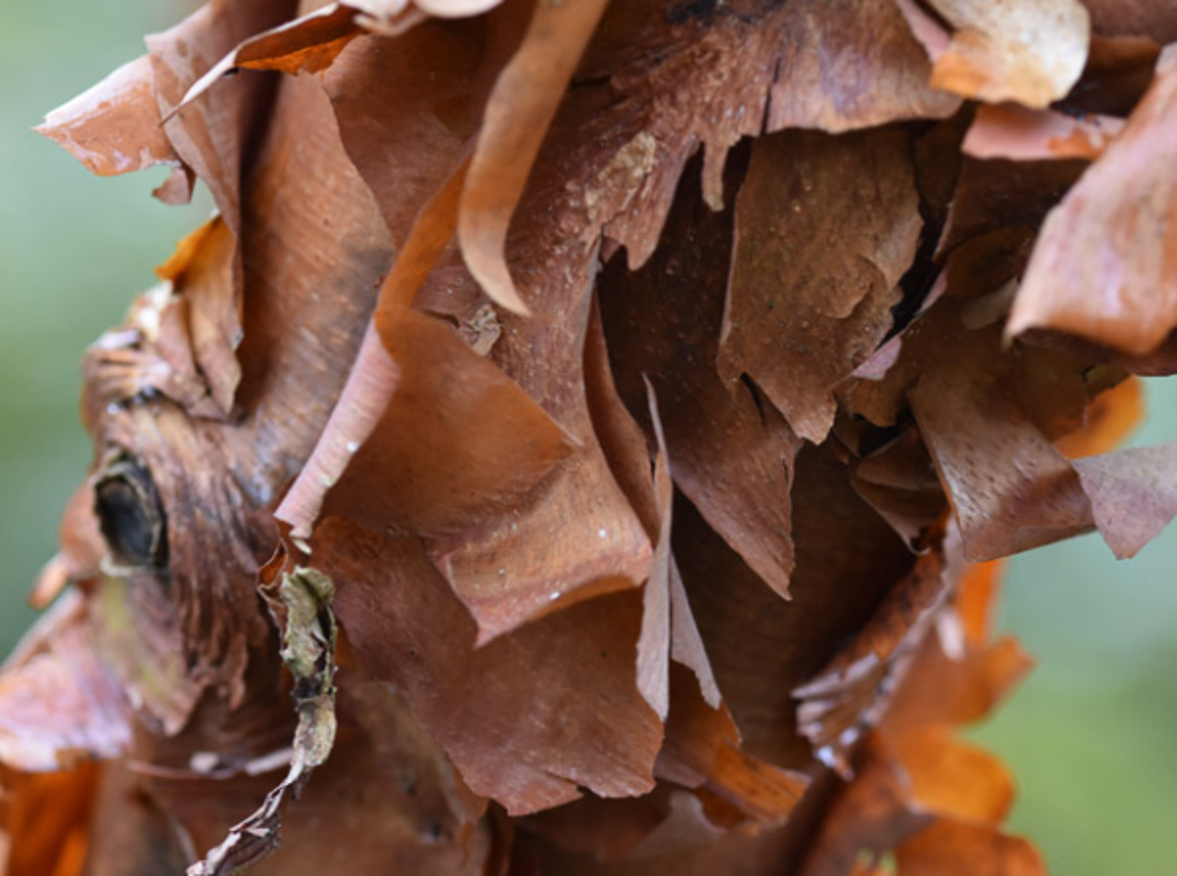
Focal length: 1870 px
I'm wondering whether the curled bark flake at pixel (817, 265) is less wide than 4 cm. (yes/no)
yes
Give me the longest visible dimension of the curled bark flake at pixel (817, 265). Use cm. Answer in a sentence.
The longest measurement of the curled bark flake at pixel (817, 265) is around 3.5 cm.
The dark bark knot — how wide is it in reality? Use cm. Answer in a sentence.
The physical width of the dark bark knot comes out to 0.9 cm.
how long the dark bark knot is? Use cm. Answer in a sentence.
The true length of the dark bark knot, not its pixel size, is 1.6 cm.
Pick the farther one: the curled bark flake at pixel (817, 265) or the dark bark knot. Answer in a sentence.
Of the curled bark flake at pixel (817, 265) and the dark bark knot, the more distant from the viewpoint is the dark bark knot.
